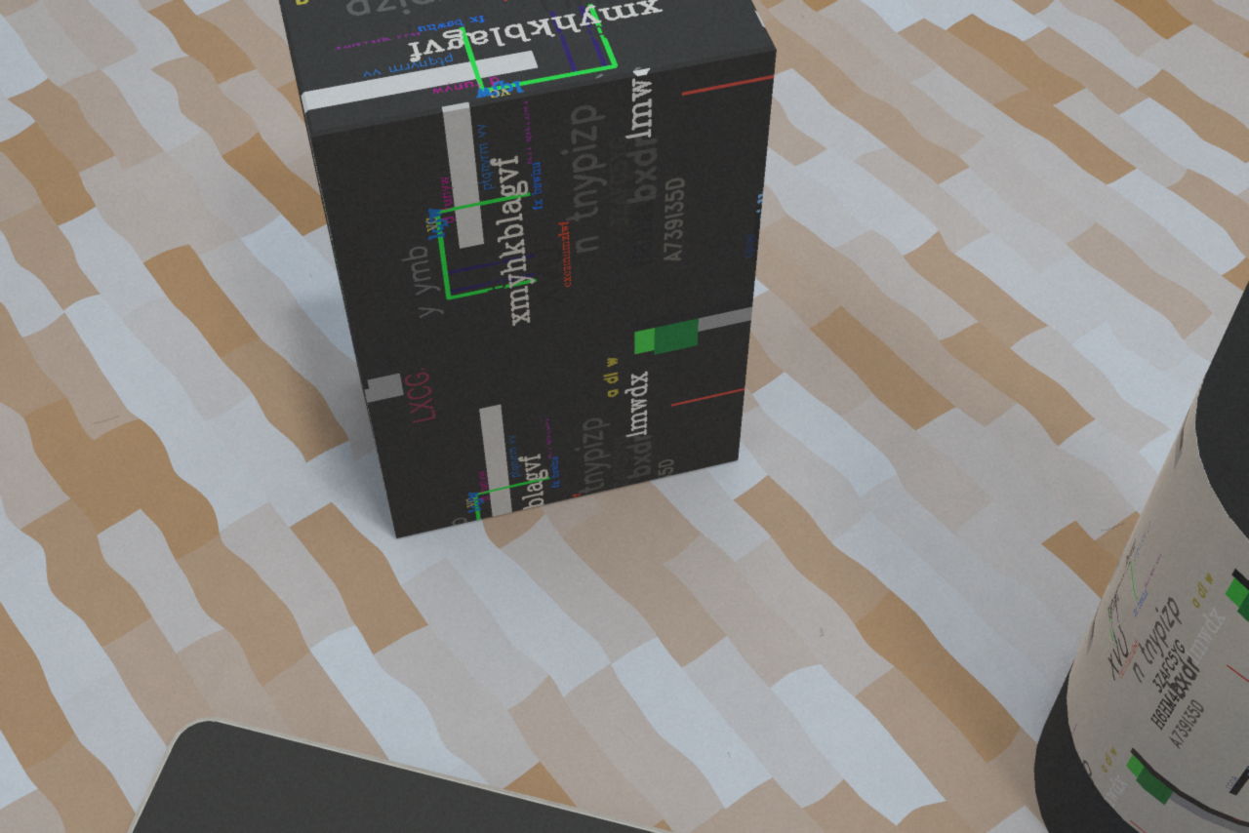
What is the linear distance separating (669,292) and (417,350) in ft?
0.215

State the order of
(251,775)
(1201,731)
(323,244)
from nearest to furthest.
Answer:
(1201,731), (251,775), (323,244)

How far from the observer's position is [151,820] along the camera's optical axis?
40.4cm

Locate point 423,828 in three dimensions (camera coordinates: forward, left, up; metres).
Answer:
(0.403, 0.050, -0.103)

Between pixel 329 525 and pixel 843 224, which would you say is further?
pixel 843 224

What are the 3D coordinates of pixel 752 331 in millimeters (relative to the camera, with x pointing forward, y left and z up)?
(511, -41, 27)

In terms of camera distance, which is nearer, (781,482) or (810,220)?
(781,482)

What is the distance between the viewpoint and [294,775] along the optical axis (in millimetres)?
411

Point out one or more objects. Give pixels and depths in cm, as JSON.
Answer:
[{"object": "box", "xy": [540, 236], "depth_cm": 38.1}]

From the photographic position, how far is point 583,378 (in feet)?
1.405

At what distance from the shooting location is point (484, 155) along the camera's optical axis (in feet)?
1.167

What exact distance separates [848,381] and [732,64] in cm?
16.5

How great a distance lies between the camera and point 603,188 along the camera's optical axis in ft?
1.227

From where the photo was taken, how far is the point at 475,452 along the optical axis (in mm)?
441

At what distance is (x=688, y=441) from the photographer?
0.465 meters

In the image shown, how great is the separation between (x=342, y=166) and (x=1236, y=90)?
36.9cm

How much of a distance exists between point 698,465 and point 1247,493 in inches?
8.40

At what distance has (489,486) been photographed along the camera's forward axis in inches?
17.92
